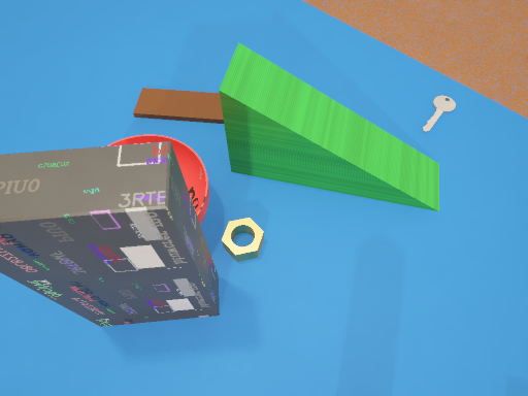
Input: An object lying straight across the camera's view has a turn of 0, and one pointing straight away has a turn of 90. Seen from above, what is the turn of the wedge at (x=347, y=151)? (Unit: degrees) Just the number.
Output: 13
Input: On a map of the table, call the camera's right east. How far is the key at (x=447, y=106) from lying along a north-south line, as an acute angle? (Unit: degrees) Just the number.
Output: 30
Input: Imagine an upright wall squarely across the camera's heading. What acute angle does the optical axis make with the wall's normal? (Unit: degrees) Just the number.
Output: 60
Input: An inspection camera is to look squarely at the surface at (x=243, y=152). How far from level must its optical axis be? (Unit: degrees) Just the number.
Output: 0
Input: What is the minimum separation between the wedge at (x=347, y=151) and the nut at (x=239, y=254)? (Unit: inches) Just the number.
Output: 1.7
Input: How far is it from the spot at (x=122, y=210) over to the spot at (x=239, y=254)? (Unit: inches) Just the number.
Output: 5.5
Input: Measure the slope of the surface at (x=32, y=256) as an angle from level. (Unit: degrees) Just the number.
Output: 90
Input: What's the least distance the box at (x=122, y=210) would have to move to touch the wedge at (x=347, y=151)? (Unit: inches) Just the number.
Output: 3.3
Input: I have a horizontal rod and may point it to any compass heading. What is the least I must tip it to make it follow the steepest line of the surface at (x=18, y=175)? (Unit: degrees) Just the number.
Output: 0
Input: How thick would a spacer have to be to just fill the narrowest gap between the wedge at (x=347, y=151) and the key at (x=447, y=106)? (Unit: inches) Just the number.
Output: 1.2
